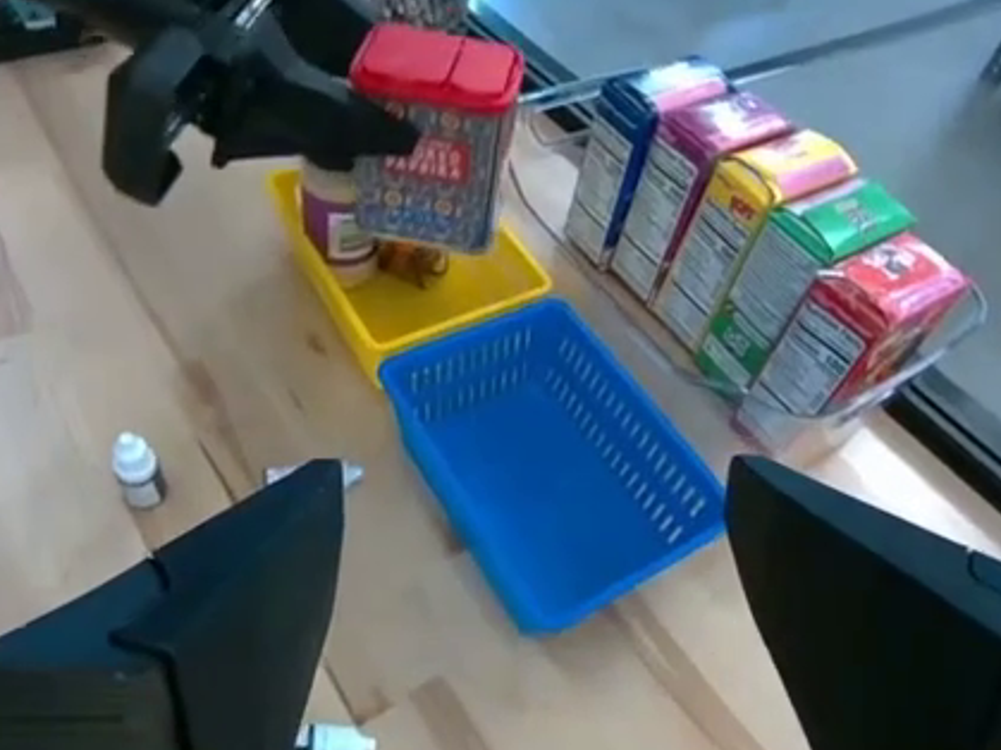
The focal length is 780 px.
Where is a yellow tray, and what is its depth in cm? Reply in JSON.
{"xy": [392, 314], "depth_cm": 47.1}
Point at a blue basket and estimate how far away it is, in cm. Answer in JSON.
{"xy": [576, 490], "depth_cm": 41.0}
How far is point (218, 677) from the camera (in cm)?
6.7
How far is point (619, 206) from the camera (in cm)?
47.7
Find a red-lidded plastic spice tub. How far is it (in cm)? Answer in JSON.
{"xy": [445, 80], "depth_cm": 30.0}
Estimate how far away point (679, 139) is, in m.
0.422
